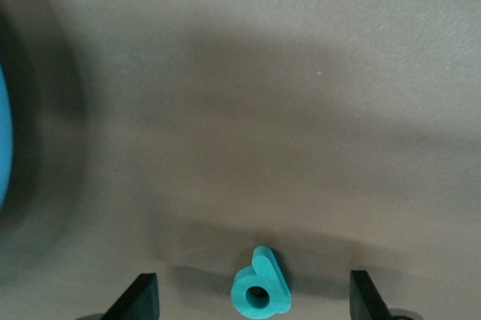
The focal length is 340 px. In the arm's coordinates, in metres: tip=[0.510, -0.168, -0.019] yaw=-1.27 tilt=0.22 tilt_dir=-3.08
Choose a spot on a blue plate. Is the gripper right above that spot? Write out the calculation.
Blue plate: pixel (3, 105)
Spot straight below the gripper: (255, 279)
Error right in the picture ≈ -0.076 m
Error up in the picture ≈ 0.092 m
Picture right, in the arm's axes = (cos(yaw), sin(yaw)) = (cos(-1.27), sin(-1.27)) = (0.296, -0.955)
Picture up, in the arm's axes = (-sin(yaw), cos(yaw)) = (0.955, 0.296)
Move = error right · picture right + error up · picture up = -0.076 · (0.296, -0.955) + 0.092 · (0.955, 0.296) = (0.065, 0.100) m
Target = tip + move = (0.510, -0.168) + (0.065, 0.100) = (0.575, -0.068) m
Distance to move = √(0.065² + 0.100²) = 0.119 m
Lined up (within 0.02 m)? 0.119 ≥ 0.02, so no
